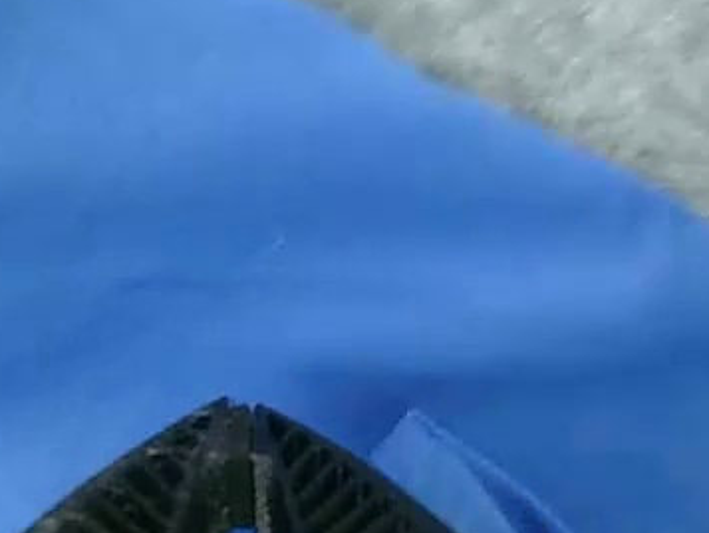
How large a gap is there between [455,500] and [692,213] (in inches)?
2.50

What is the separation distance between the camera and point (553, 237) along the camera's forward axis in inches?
5.89

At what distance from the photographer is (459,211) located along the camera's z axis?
0.147 meters

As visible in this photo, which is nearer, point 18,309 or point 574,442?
point 18,309

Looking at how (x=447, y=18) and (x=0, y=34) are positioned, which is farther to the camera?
(x=447, y=18)

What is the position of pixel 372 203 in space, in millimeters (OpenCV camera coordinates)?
(3, -10, 144)

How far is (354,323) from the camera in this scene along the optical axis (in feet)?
0.482

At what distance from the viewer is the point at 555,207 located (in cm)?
15.0

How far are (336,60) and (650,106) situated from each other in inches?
2.24

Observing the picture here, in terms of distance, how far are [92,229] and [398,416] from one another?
59 mm

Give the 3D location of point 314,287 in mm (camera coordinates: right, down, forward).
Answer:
(-6, 3, 146)

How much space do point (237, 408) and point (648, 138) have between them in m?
0.085

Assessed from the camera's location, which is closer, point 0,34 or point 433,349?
point 0,34

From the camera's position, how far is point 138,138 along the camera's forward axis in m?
0.135

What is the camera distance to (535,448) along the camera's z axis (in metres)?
0.159

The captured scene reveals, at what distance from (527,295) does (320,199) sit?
1.48 inches

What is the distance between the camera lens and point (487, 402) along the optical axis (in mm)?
155

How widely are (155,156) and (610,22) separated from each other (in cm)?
7.9

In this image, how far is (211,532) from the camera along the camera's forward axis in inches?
4.60

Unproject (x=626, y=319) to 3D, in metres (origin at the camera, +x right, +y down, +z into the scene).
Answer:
(0.046, 0.009, 0.154)

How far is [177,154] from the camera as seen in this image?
0.449ft
